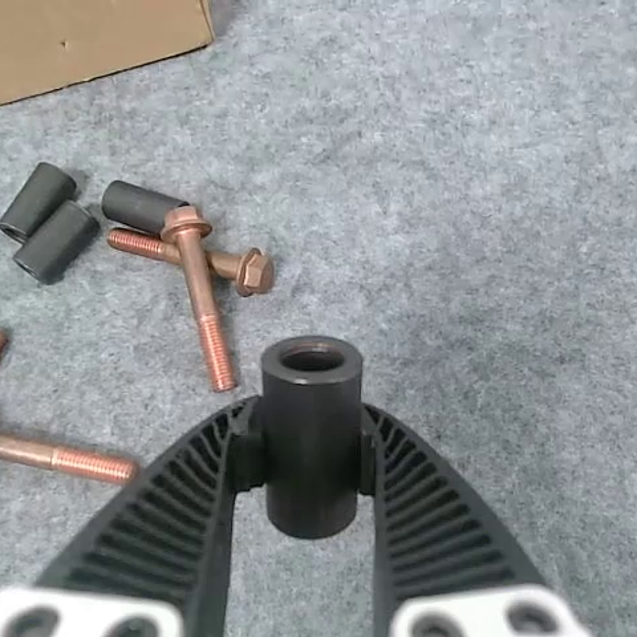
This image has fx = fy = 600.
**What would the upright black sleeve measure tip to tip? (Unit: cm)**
around 4.3cm

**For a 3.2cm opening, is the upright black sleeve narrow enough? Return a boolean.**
true

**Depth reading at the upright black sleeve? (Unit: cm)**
around 11.7cm

